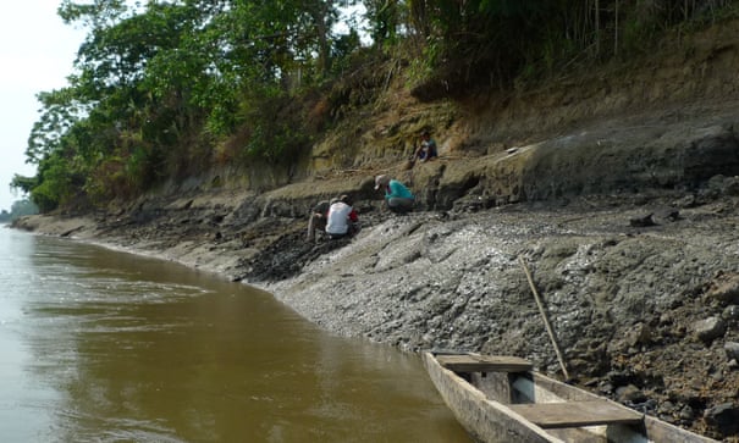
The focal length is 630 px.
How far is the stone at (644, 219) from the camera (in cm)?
702.9
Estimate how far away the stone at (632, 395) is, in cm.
474.6
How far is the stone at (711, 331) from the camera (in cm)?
485.9
